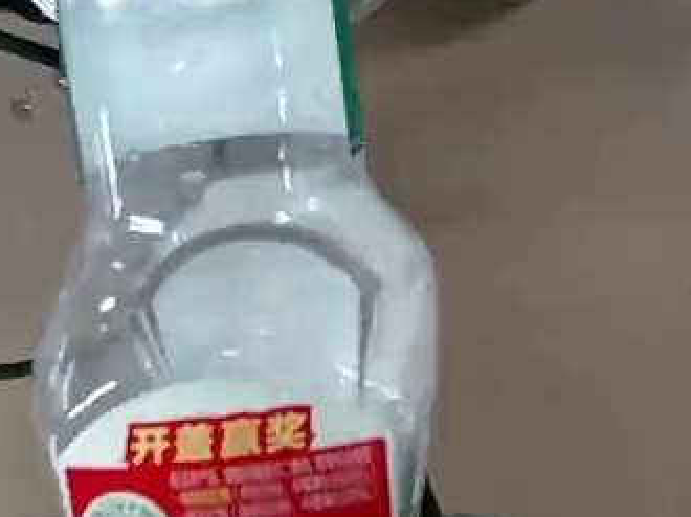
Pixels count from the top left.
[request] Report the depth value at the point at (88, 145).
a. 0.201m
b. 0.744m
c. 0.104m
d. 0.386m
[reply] c.
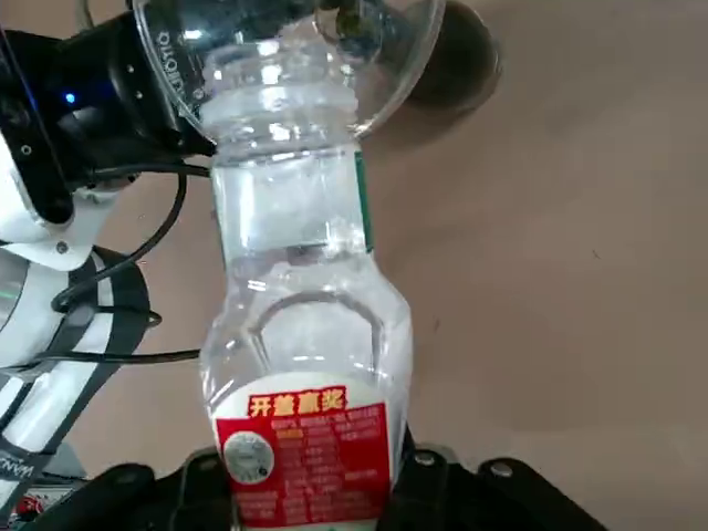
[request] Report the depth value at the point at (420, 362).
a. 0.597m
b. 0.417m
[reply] a.
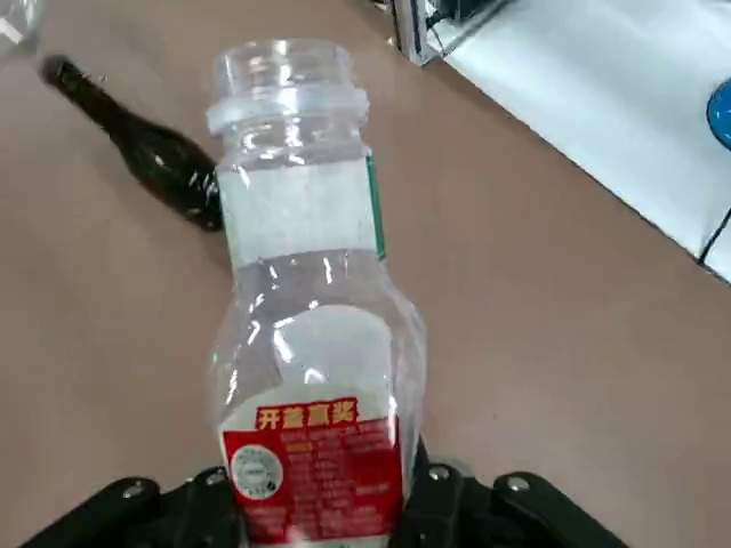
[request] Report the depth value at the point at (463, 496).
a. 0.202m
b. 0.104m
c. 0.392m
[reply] b.
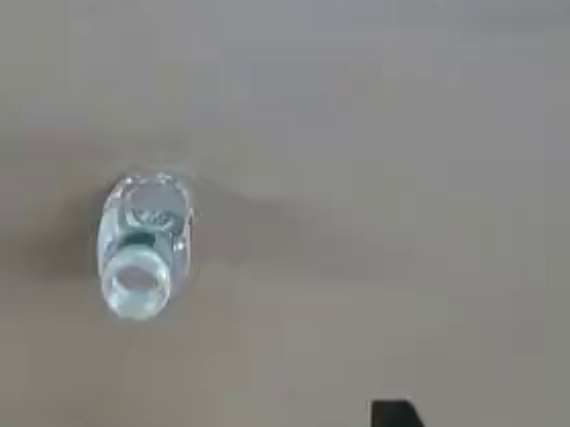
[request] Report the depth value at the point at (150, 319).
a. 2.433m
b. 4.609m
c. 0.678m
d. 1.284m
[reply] c.
